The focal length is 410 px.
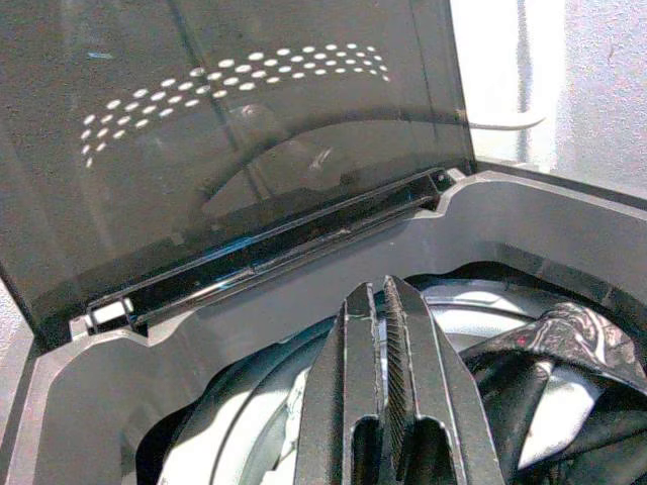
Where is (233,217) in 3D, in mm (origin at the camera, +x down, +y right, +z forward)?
(-20, -80, 355)

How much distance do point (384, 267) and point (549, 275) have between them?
0.494ft

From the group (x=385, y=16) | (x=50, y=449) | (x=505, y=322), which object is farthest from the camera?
(x=505, y=322)

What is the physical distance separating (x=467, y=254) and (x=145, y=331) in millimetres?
304

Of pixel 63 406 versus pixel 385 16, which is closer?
pixel 63 406

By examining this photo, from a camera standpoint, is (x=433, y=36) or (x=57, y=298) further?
(x=433, y=36)

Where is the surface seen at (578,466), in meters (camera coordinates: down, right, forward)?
(0.130, 0.146, 0.234)

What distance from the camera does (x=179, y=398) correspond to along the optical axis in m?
0.323

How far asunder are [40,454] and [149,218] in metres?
0.169

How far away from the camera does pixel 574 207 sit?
0.337 meters

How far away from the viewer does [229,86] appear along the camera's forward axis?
0.314m

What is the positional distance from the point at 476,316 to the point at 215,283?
0.269 m

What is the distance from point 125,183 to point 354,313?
26.7cm

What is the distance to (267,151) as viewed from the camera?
0.349m

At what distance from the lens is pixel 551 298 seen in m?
0.390

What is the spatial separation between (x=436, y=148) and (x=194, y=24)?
0.824 feet

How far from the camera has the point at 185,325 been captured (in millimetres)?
320

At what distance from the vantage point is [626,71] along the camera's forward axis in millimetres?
595

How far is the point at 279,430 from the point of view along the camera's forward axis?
1.363 feet

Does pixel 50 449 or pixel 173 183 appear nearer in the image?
pixel 50 449

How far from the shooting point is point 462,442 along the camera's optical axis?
64 mm

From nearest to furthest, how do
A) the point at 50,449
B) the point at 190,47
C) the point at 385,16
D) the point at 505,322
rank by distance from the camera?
1. the point at 50,449
2. the point at 190,47
3. the point at 385,16
4. the point at 505,322

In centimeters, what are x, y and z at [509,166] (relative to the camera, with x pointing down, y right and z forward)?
(-7.3, 18.0, 40.1)
